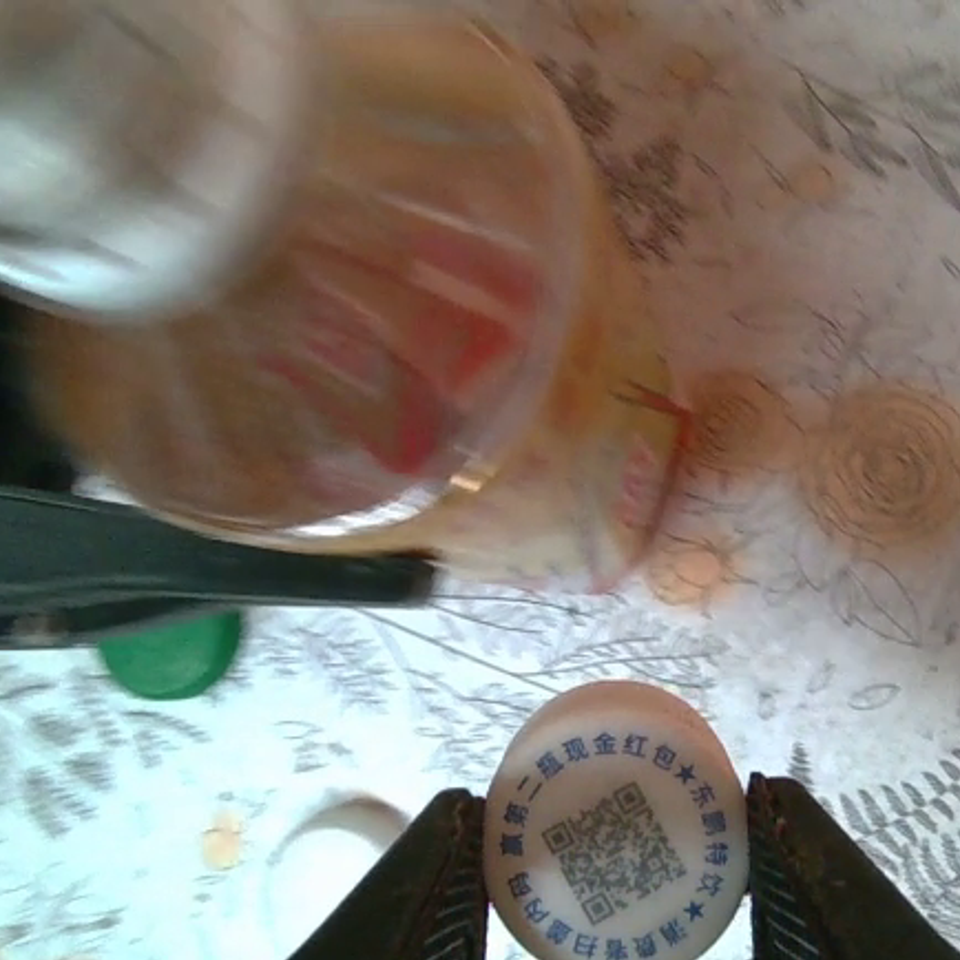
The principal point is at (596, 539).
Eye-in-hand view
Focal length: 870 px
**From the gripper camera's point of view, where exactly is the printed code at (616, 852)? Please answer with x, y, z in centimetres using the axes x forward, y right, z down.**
(8.7, 0.2, 3.2)

